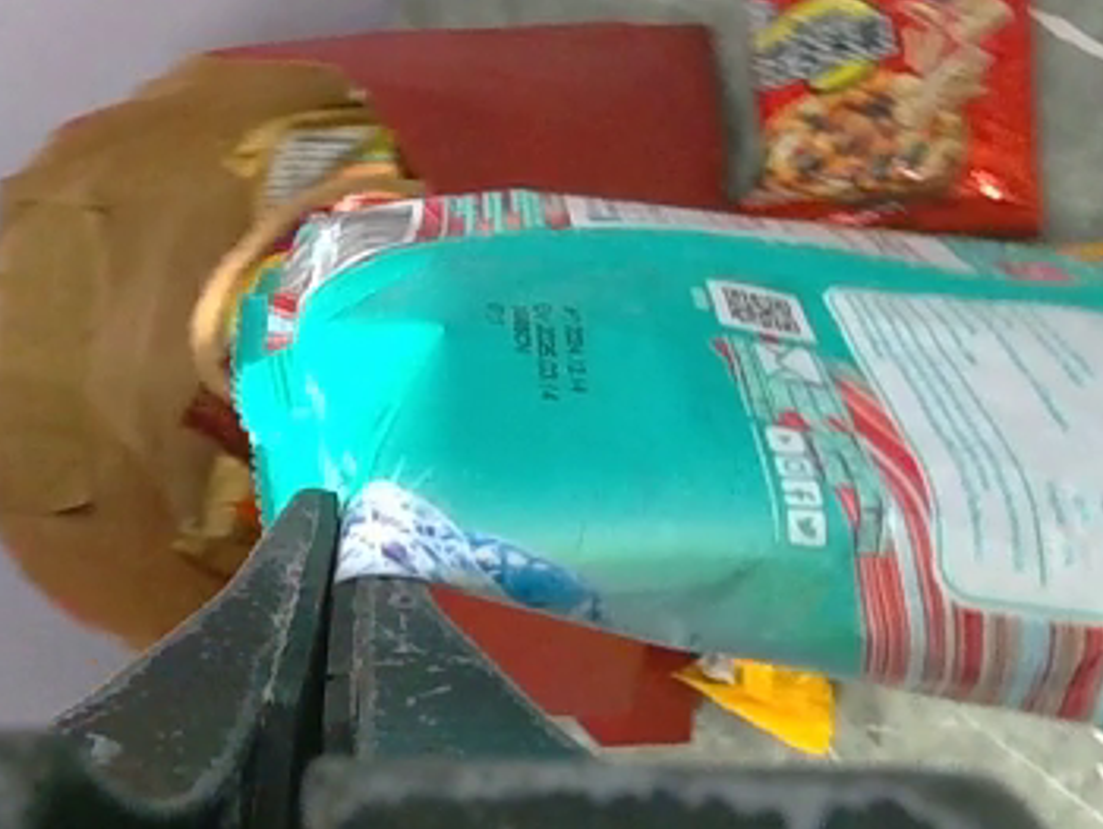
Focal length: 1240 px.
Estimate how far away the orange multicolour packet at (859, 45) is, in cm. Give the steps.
True size ≈ 10.1 cm
Opposite edges: (751, 45), (1032, 45)
Size in pixels = 1032 - 751 = 281 px
Depth = focal length × true size / size in pixels = 1240 × 10.1 / 281 = 44.6 cm
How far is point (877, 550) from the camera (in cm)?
14.6
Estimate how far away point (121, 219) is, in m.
0.56
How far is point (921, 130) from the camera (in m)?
0.46
